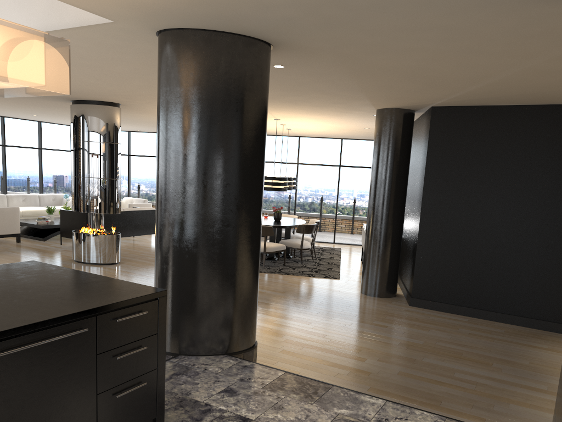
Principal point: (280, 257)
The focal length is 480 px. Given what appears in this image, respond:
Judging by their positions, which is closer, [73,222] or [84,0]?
[84,0]

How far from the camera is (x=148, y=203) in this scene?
43.7ft

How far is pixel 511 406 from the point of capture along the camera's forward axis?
389cm

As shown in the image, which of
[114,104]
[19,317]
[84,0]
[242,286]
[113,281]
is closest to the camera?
[19,317]

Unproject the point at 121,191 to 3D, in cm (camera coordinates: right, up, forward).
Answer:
(-487, 201, 1481)

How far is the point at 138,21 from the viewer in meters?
3.46

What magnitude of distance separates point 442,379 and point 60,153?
40.9ft

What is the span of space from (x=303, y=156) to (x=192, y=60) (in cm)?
925

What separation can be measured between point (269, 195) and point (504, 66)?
914 cm

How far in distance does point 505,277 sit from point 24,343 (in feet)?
19.0

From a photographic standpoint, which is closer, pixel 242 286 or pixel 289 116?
pixel 242 286

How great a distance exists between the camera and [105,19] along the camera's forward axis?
3.53 metres

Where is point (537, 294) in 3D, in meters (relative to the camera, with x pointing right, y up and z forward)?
(3.20, -0.46, 6.06)

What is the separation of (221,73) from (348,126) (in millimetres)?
6227

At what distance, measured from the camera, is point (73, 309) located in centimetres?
219

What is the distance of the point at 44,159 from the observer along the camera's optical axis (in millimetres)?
13046

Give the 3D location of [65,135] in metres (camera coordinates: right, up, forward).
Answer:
(-6.00, 3.40, 13.50)

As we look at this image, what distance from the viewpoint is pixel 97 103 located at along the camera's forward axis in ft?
26.0

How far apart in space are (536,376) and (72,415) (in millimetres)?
4107

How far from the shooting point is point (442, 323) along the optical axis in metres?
6.09

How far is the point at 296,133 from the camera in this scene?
469 inches

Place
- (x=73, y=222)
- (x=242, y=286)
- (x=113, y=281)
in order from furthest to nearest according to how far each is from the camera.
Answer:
1. (x=73, y=222)
2. (x=242, y=286)
3. (x=113, y=281)

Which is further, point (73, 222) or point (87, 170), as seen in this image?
point (73, 222)
